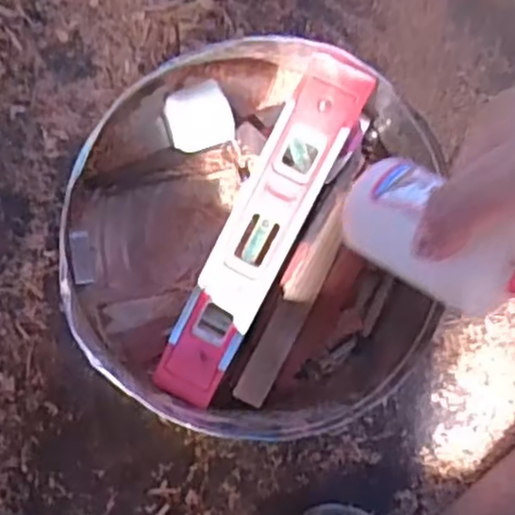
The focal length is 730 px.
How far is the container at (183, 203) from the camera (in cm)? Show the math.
Edge pixels: (251, 37), (251, 440)
Actual span ~ 25.3 cm
Span in pixels = 440 - 37 = 403 px
Depth = focal length * actual span / span in pixels = 730 * 25.3 / 403 = 45.8 cm
